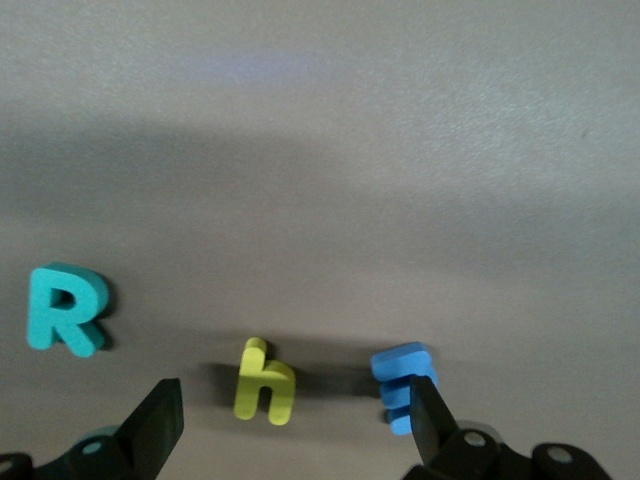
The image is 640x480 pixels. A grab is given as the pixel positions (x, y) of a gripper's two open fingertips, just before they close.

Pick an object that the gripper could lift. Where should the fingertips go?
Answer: [[9, 296], [133, 318]]

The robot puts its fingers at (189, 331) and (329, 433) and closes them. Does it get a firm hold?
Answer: Yes

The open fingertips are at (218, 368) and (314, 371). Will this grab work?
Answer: Yes

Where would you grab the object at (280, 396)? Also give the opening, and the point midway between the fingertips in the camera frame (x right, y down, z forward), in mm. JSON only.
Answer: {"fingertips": [[213, 373], [319, 384]], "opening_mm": 45, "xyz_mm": [-23, 58, 162]}

